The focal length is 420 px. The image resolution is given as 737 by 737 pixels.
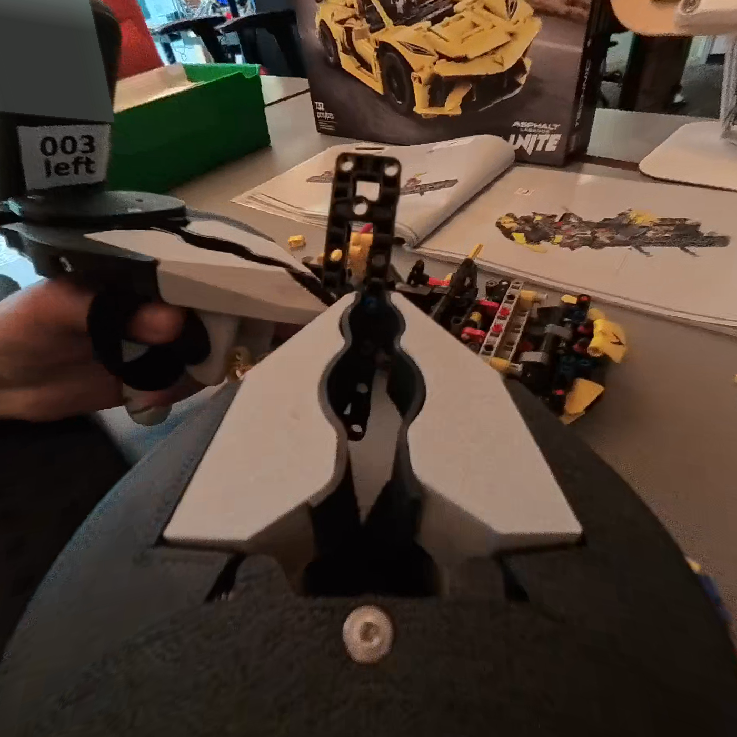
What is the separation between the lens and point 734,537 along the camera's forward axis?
0.174 metres

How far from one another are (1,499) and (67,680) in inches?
8.73

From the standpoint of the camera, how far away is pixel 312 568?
0.618 ft

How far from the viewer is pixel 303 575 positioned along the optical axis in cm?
18.7

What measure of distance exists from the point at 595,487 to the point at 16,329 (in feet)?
0.761

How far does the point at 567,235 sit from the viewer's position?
13.36 inches

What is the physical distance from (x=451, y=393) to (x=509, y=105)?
1.511ft

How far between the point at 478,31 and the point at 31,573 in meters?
0.542

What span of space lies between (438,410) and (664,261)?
0.998 feet

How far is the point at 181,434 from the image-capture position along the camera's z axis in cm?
8.3

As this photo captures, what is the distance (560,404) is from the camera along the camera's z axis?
210 mm

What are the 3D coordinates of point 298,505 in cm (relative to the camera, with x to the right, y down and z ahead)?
(-1.1, 2.2, 7.0)

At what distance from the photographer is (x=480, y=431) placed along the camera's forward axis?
83mm

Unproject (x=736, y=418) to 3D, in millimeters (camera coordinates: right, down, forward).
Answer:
(184, 24, 209)

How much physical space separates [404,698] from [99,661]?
36mm

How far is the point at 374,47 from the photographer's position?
48.8 centimetres

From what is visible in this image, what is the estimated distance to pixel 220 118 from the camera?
55.4cm

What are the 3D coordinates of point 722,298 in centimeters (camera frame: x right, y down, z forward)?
(22.8, -4.6, 26.5)
